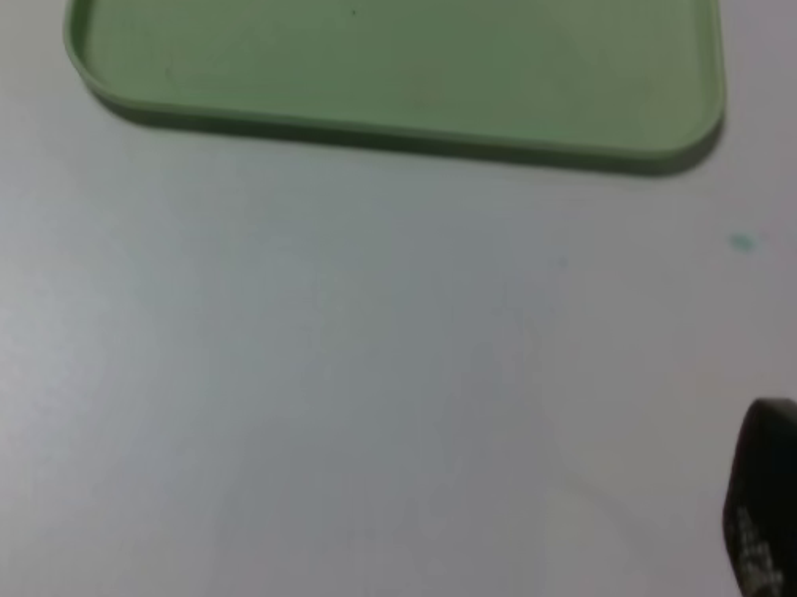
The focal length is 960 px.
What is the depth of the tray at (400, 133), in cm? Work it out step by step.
True size ≈ 26.5 cm
Edge pixels: (68, 18), (720, 18)
Apparent size = 720 − 68 = 652 px
Depth = focal length × true size ÷ apparent size = 960 × 26.5 ÷ 652 = 39.0 cm
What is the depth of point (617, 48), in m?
0.40
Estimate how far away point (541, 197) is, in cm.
37.4
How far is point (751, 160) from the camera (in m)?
0.39
